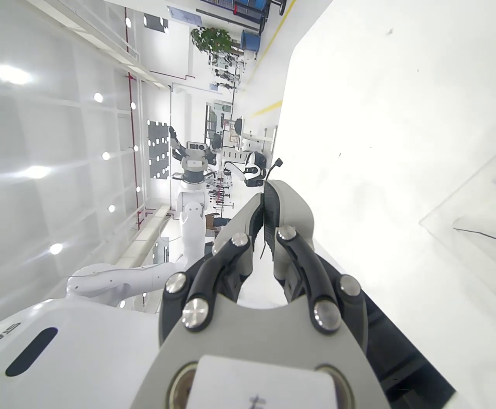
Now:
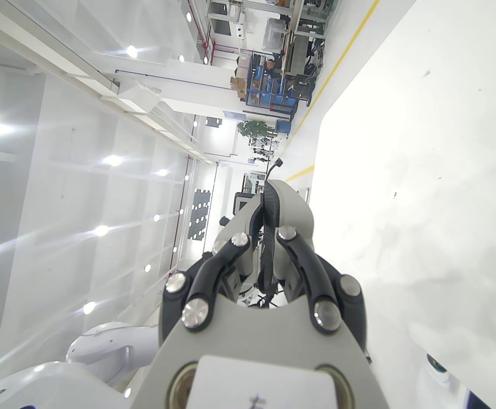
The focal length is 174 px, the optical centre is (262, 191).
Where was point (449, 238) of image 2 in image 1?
[363, 193]
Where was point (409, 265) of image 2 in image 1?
[337, 209]
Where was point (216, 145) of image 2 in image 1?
[165, 60]
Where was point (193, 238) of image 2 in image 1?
[157, 176]
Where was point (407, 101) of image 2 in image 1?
[367, 60]
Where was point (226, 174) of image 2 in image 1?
[185, 103]
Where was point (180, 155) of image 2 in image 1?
[116, 73]
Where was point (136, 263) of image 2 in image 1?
[96, 204]
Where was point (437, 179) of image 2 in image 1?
[368, 146]
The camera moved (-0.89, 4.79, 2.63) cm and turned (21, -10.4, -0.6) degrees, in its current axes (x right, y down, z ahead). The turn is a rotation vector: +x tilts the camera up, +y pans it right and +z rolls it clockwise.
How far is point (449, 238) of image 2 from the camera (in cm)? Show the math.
Match in image 1: (363, 193)
Lens distortion: small
With the camera's turn undone = (363, 193) rotated by (-21, 10.4, 0.6) degrees = (422, 267)
Parallax in y = 267 - 238 = 29 px
Pixels from centre = 267 - 191 = 76 px
Depth = (focal length × move down - pixels from centre × move ahead) / parallax = (174 × 4.79 - 76 × 2.63) / 29 = (833.46 - 199.88) / 29 = 633.58 / 29 = 21.8 cm
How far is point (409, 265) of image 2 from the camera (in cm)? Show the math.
Match in image 1: (337, 209)
Lens distortion: small
With the camera's turn undone = (337, 209) rotated by (-21, 10.4, 0.6) degrees = (391, 287)
Parallax in y = 287 - 265 = 22 px
Pixels from centre = 287 - 191 = 96 px
Depth = (focal length × move down - pixels from centre × move ahead) / parallax = (174 × 4.79 - 96 × 2.63) / 22 = (833.46 - 252.48) / 22 = 580.98 / 22 = 26.4 cm
